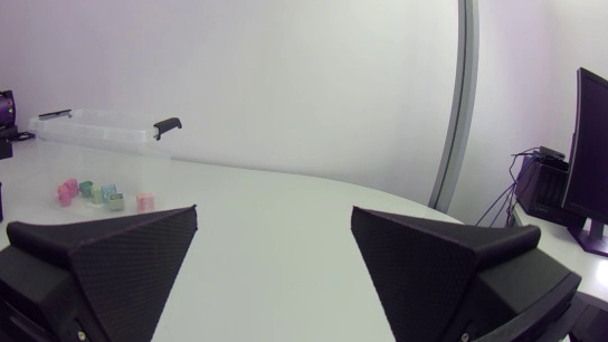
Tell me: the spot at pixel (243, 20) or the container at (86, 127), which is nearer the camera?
The container at (86, 127).
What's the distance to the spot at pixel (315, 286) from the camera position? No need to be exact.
341 millimeters.
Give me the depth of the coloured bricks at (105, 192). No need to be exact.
324 millimeters.
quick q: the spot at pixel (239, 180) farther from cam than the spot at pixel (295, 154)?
Nope.
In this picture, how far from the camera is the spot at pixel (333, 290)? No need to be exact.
338 millimeters.
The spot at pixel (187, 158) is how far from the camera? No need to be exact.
768 millimeters.
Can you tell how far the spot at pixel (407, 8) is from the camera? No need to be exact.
724 millimeters.
